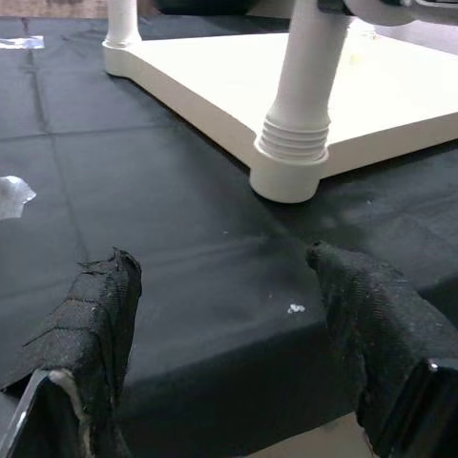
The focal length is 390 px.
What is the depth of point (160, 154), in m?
0.356
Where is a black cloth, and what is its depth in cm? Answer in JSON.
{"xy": [232, 374], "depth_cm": 19.6}
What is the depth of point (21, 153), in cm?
33.6
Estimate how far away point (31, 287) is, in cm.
21.7
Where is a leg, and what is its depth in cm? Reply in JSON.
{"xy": [122, 35], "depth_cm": 49.5}
